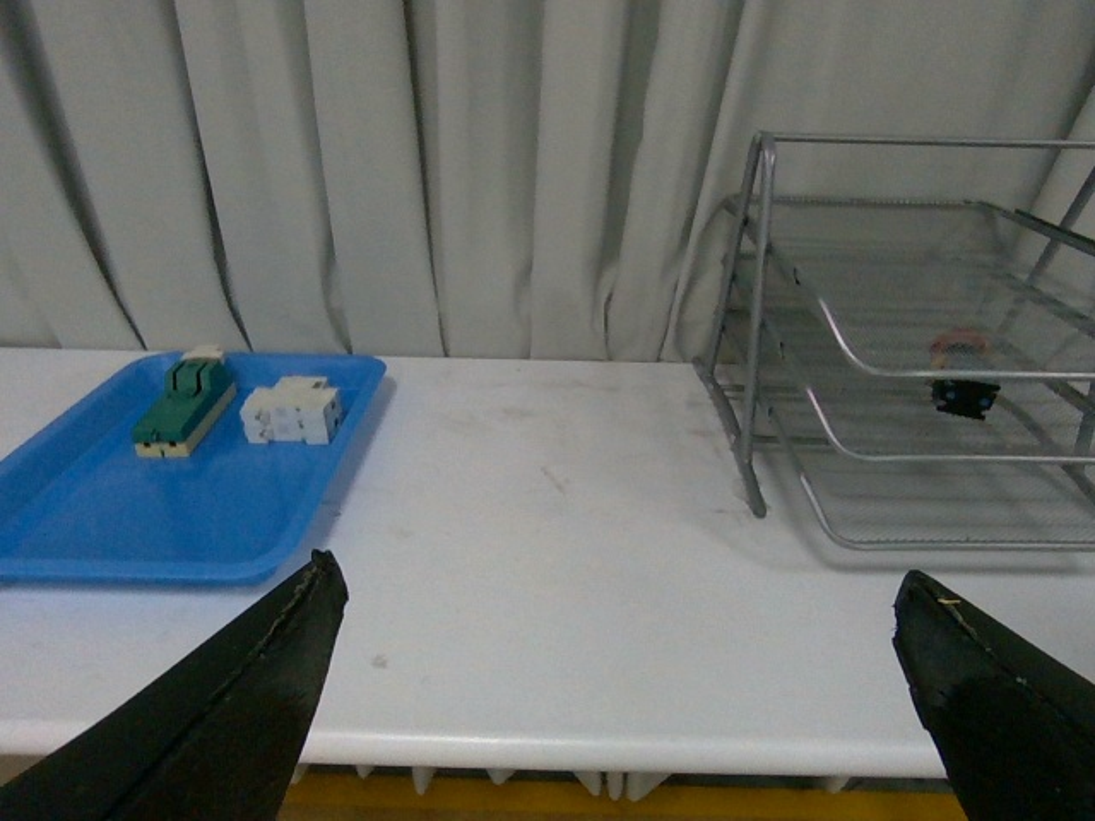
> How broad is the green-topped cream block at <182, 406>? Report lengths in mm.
around 52 mm
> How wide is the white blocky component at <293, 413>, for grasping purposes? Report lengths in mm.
around 84 mm
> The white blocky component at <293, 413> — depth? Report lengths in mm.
around 585 mm
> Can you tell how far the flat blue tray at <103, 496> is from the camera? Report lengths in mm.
around 544 mm
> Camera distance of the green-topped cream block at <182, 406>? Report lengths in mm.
around 598 mm
